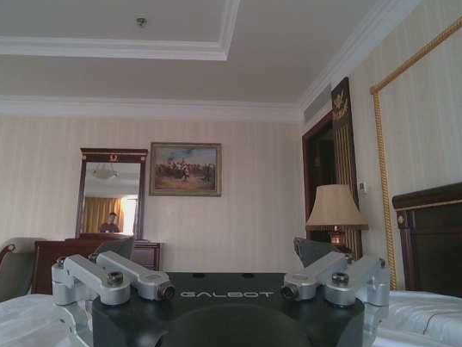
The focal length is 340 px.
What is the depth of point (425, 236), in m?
1.769
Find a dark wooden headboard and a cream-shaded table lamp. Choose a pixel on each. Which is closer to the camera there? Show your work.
Dark wooden headboard: pixel (437, 217), depth ≈ 168.2 cm
Cream-shaded table lamp: pixel (334, 210), depth ≈ 235.6 cm
Compare the depths: 168.2 < 235.6
Closer to the camera: dark wooden headboard
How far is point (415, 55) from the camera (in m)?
1.927
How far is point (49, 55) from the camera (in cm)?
294.9
